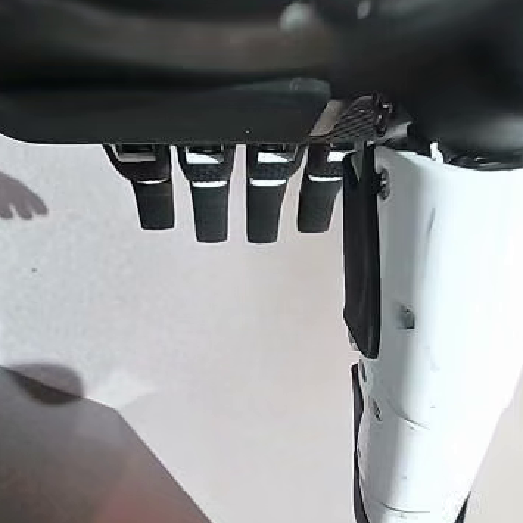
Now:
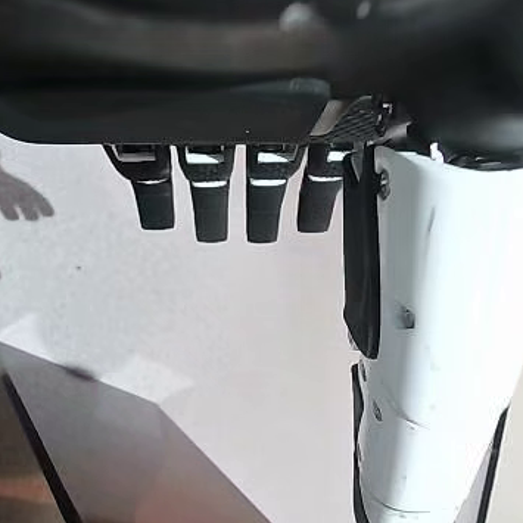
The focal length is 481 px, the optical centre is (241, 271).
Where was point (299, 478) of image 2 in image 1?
[269, 486]
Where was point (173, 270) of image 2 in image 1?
[136, 272]
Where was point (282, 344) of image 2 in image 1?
[251, 349]
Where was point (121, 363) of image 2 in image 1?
[80, 368]
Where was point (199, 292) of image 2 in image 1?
[164, 295]
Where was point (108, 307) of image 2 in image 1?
[66, 310]
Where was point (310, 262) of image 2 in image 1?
[281, 267]
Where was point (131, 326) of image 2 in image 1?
[91, 330]
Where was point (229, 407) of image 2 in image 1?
[195, 413]
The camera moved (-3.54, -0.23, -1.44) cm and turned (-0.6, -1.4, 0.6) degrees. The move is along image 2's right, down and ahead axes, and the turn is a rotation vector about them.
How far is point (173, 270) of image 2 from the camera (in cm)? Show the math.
Match in image 1: (136, 272)
Lens distortion: small
Without the rotation = (136, 272) rotated by (0.6, 1.4, -0.6) degrees = (148, 268)
Shift in x = 148 − 173 = -25 px
Pixels from centre = 148 − 241 = -93 px
Depth = (focal length × move right − pixels from centre × move ahead) / shift = (481 × (-3.54) − (-93) × (-1.44)) / (-25) = (-1702.74 − 133.92) / (-25) = -1836.66 / (-25) = 73.5 cm
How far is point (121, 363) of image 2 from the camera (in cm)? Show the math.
Match in image 1: (80, 368)
Lens distortion: small
Without the rotation = (80, 368) rotated by (0.6, 1.4, -0.6) degrees = (94, 364)
Shift in x = 94 − 121 = -27 px
Pixels from centre = 94 − 241 = -147 px
Depth = (focal length × move right − pixels from centre × move ahead) / shift = (481 × (-3.54) − (-147) × (-1.44)) / (-27) = (-1702.74 − 211.68) / (-27) = -1914.42 / (-27) = 70.9 cm
